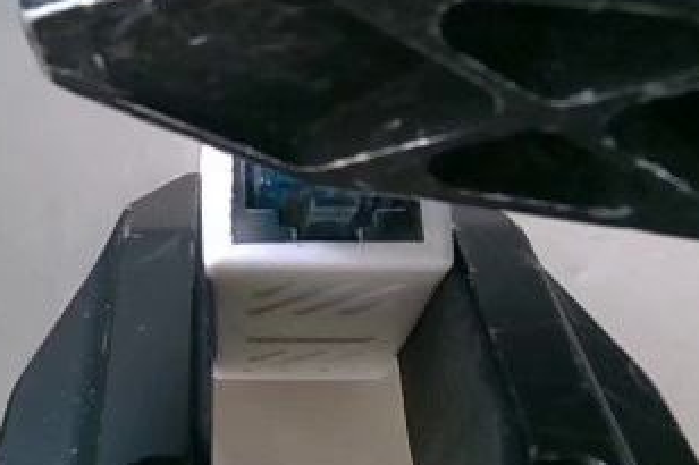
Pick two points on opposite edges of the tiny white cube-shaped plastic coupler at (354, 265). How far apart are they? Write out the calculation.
Physical size ≈ 2.1 cm
Opposite edges: (205, 262), (448, 268)
Size in the image = √((448 − 205)² + (268 − 262)²) = 243 px
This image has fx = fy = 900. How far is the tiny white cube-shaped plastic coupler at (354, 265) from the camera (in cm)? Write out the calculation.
Distance = focal length × physical size ÷ size in the image = 900 × 2.1 ÷ 243 = 7.8 cm
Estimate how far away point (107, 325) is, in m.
0.07
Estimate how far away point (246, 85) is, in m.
0.06
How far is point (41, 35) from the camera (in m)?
0.06
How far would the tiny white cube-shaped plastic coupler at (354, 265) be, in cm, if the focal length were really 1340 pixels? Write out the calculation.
Distance = focal length × physical size ÷ size in the image = 1340 × 2.1 ÷ 243 = 11.6 cm
